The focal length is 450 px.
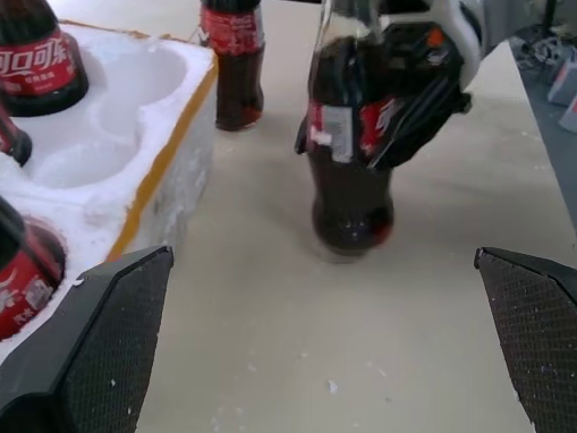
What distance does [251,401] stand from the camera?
24.8 cm

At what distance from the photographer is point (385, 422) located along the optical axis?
244 millimetres

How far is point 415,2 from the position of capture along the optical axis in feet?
0.77

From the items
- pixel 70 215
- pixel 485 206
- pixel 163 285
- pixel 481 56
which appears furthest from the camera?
pixel 485 206

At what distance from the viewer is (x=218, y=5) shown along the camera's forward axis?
34.5 centimetres

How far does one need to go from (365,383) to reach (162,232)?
0.491ft

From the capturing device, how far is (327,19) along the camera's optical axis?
0.24m

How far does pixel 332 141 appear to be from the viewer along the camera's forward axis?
0.26 meters

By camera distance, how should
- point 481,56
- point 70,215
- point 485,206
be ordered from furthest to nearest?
point 485,206, point 481,56, point 70,215

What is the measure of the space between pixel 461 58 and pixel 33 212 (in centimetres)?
23.1

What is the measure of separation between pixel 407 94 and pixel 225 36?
177mm

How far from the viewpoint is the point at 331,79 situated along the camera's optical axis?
0.25 m

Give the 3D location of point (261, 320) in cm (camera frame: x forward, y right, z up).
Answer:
(28.4, -1.7, -6.6)

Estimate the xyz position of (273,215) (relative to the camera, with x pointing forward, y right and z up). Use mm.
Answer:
(345, -11, 0)

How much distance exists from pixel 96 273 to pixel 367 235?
243 millimetres

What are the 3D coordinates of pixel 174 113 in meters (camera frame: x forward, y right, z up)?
(0.268, -0.068, 0.061)

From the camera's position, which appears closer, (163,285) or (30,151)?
(163,285)

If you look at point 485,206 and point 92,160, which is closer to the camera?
point 92,160

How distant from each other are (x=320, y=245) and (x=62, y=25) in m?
0.24

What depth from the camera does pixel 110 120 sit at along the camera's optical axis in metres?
0.30

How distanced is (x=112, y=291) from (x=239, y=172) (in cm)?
31.0

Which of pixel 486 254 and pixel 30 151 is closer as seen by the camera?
pixel 486 254

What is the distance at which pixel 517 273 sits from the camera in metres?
0.09
